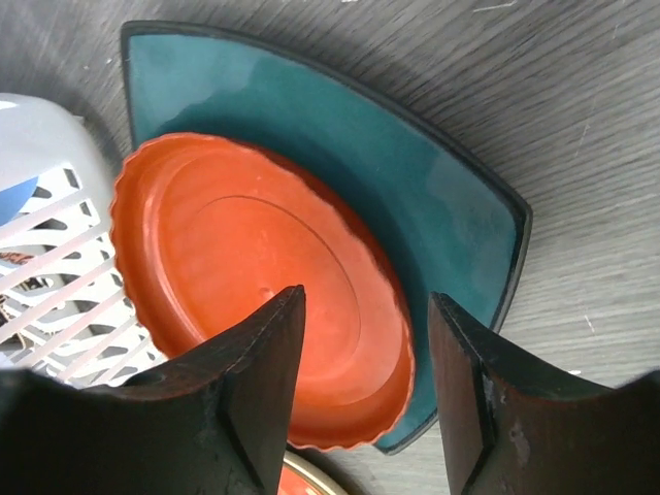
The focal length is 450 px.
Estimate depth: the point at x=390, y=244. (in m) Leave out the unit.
0.164

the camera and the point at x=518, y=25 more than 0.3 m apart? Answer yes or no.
No

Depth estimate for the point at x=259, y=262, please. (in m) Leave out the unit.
0.223

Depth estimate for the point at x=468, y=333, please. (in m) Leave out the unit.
0.100

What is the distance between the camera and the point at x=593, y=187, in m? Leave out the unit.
0.133

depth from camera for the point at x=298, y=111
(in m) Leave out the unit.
0.154

